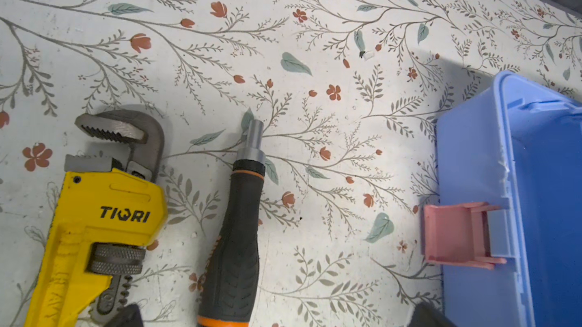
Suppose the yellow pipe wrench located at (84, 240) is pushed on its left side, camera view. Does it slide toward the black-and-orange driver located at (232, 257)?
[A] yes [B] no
[A] yes
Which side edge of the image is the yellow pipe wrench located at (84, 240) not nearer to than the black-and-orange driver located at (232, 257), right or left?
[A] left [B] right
[B] right
